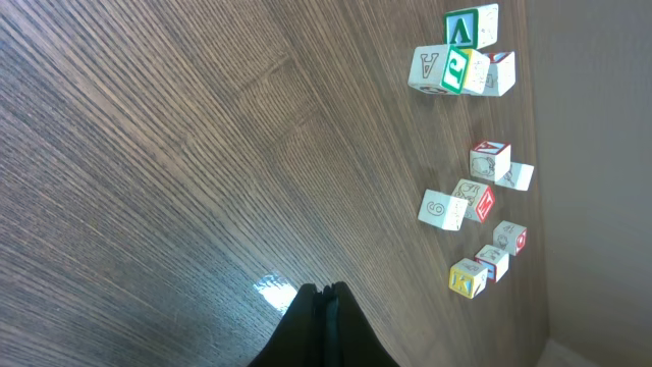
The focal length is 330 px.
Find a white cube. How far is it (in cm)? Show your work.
Location: (442, 210)
Edge pixels: (422, 205), (463, 217)
Size in the image = sqrt((463 - 422)^2 + (217 - 205)^2) = 43 px
Actual size ≈ 3.7 cm
Depth = focal length * actual size / size in the image = 330 * 3.7 / 43 = 28.4 cm
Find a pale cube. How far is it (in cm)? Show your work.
Location: (467, 280)
Edge pixels: (450, 270), (485, 286)
Size in the image = sqrt((485 - 450)^2 + (286 - 270)^2) = 38 px
Actual size ≈ 4.2 cm
Depth = focal length * actual size / size in the image = 330 * 4.2 / 38 = 36.5 cm
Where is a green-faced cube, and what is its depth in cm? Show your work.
Location: (472, 21)
Edge pixels: (445, 26), (497, 26)
Size in the image = 497 - 445 = 52 px
Actual size ≈ 4.1 cm
Depth = focal length * actual size / size in the image = 330 * 4.1 / 52 = 26.0 cm
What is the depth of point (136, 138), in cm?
15.1
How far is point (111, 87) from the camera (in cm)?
14.1
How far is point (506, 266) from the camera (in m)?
0.415
